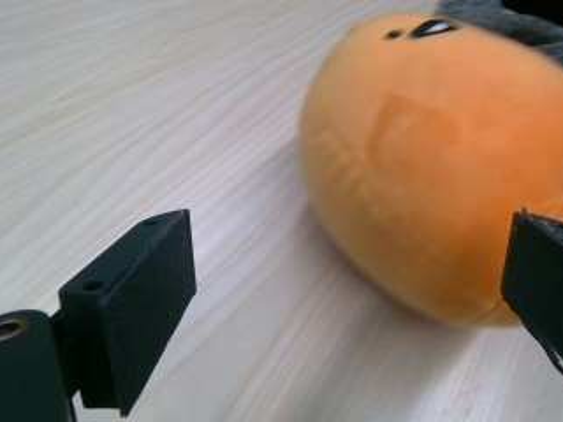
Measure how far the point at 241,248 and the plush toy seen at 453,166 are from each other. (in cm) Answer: 11.0 cm
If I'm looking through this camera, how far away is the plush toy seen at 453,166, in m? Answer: 0.129 m
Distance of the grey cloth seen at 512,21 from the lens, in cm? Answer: 30.9 cm
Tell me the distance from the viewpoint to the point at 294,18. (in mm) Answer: 351 mm
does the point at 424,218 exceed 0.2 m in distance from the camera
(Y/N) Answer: N
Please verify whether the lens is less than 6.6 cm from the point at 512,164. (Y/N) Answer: N
